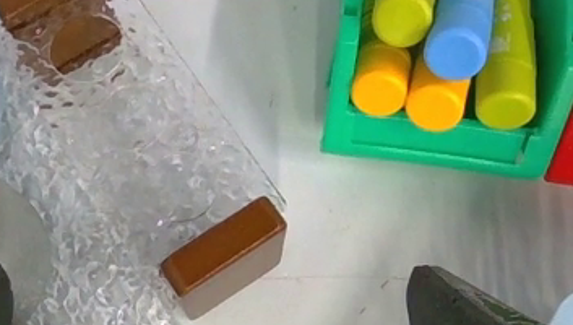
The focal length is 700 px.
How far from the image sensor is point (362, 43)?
14.74 inches

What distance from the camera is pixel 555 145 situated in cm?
38.2

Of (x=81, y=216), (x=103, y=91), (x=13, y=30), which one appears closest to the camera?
(x=13, y=30)

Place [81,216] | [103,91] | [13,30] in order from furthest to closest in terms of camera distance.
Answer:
[103,91] → [81,216] → [13,30]

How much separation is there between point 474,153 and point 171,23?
20.1cm

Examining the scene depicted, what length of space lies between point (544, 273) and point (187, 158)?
0.210 metres

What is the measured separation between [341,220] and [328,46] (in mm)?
113

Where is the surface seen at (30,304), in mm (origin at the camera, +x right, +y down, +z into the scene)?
(-136, 75, 355)

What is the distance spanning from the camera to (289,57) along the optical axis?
440 mm

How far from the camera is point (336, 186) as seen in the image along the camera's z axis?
1.346ft

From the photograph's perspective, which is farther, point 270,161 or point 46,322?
point 270,161

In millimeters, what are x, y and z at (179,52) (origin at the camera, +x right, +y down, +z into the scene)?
(-68, -68, 436)

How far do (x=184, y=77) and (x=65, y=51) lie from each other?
0.080 m

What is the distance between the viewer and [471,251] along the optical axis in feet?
1.316

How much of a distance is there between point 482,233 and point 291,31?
0.168 metres

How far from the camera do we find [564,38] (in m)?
0.368

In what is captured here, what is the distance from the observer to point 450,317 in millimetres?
127

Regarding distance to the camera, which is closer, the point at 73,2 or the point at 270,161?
the point at 73,2

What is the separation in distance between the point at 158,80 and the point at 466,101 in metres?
0.178

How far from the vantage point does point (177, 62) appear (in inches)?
16.91

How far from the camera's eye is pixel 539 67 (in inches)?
15.19

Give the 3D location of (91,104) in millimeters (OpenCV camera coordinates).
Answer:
(-119, -35, 417)
